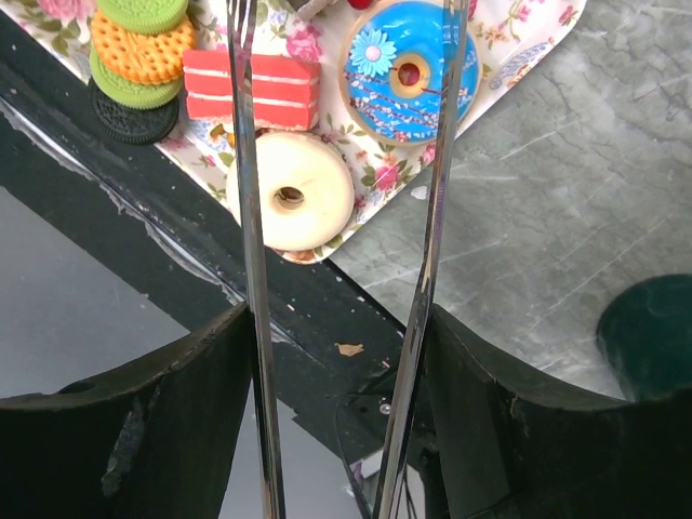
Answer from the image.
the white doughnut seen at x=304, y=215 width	5.0 centimeters.
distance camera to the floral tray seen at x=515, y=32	21.1 centimeters.
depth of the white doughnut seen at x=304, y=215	23.3 centimeters.
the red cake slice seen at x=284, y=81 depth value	20.9 centimeters.
